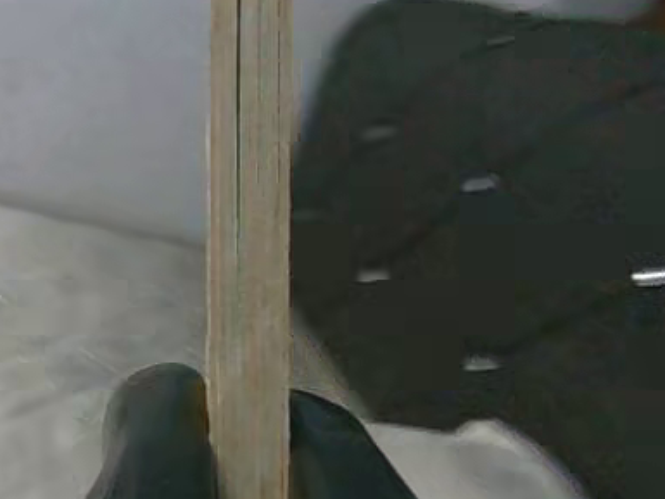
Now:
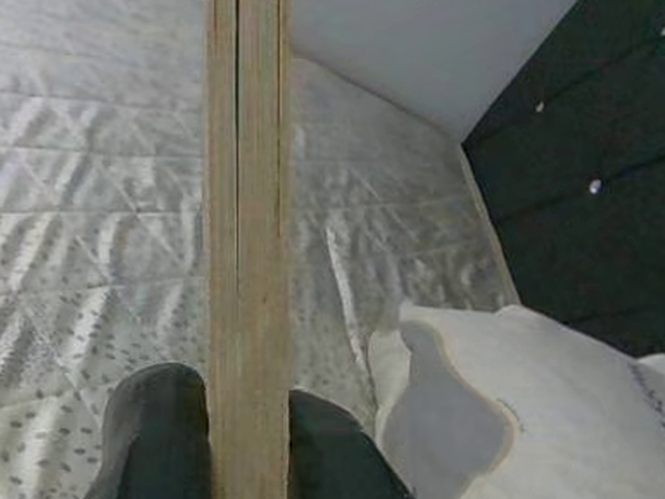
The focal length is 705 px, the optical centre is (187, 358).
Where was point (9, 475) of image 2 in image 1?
out of view
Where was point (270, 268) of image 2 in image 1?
moved
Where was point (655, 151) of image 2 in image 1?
[415, 238]
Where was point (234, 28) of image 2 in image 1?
moved
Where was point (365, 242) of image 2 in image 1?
hidden
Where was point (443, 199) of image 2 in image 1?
hidden
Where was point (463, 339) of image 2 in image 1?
hidden
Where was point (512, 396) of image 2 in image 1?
out of view
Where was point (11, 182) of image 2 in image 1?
out of view
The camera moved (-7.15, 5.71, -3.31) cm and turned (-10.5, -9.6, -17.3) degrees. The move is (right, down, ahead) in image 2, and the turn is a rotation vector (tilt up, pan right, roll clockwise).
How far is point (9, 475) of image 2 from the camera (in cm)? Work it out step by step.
Match in image 1: out of view, so can't triangulate
Estimated depth: about 47.4 cm
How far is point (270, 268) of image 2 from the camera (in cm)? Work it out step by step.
Match in image 1: it moved, so can't triangulate
Estimated depth: about 7.4 cm
